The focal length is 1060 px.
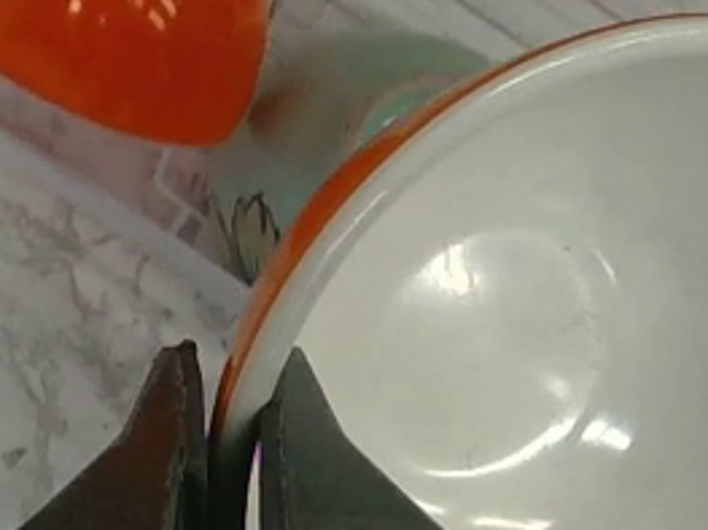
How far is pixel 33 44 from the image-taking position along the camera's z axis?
0.262m

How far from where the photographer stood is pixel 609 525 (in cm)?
18.1

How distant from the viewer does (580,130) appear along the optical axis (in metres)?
0.155

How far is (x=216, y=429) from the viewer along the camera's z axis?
113 mm

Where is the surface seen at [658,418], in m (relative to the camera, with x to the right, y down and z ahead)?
(0.050, 0.025, 0.181)

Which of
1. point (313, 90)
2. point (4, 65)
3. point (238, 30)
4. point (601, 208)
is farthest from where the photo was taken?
point (313, 90)

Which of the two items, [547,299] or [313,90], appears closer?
[547,299]

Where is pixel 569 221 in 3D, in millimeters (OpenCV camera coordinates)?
(34, -7, 171)

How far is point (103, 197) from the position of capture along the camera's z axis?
371 millimetres

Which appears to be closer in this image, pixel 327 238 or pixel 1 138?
pixel 327 238

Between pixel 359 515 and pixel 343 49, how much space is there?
0.253m

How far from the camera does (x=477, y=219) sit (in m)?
0.168

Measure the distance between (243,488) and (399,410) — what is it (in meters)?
0.082

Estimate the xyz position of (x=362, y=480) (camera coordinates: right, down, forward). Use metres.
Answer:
(0.001, 0.019, 0.096)

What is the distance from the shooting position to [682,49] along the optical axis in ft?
0.406

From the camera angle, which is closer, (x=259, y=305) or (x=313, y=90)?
(x=259, y=305)

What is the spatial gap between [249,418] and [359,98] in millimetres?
202

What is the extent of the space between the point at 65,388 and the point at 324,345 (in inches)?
8.75

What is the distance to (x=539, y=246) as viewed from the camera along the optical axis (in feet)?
0.568

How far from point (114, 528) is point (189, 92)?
0.215 meters

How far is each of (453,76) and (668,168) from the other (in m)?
0.153

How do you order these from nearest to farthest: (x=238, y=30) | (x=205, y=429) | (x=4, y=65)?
(x=205, y=429)
(x=4, y=65)
(x=238, y=30)

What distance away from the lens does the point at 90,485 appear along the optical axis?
9.2 centimetres
